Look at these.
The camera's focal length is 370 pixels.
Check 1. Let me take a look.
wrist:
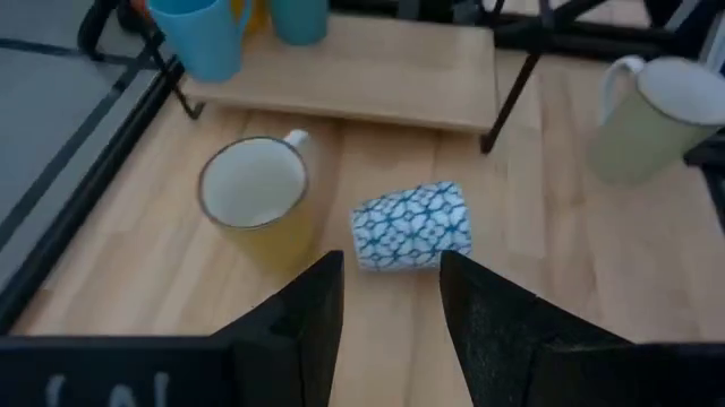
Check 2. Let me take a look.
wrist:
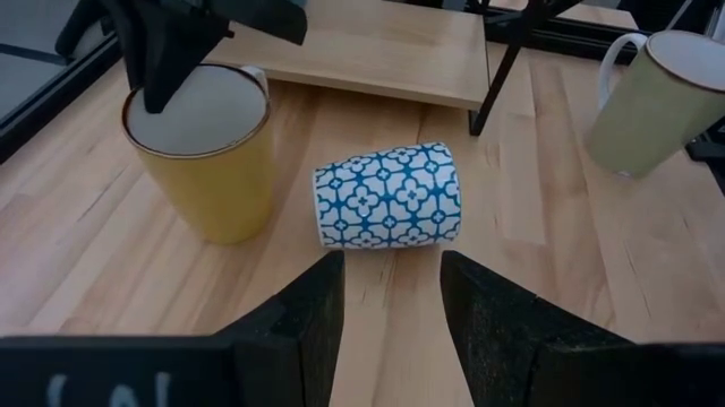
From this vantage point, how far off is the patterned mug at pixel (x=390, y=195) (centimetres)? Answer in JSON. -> {"answer_cm": 26.5}
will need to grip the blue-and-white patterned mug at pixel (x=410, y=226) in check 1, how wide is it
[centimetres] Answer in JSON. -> {"answer_cm": 10.7}
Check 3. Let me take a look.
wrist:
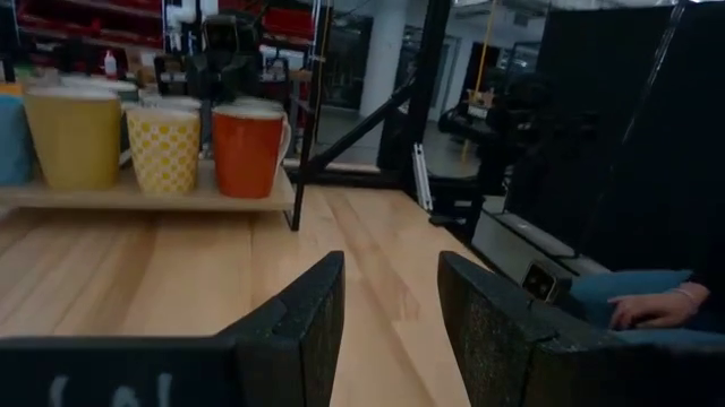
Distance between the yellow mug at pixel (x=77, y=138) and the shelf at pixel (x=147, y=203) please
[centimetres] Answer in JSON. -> {"answer_cm": 10.7}
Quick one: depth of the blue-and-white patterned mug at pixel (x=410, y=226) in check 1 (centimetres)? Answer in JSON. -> {"answer_cm": 33.1}
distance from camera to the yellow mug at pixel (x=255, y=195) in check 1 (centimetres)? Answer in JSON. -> {"answer_cm": 31.6}
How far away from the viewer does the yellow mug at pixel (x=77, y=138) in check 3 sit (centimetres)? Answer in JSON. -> {"answer_cm": 43.7}
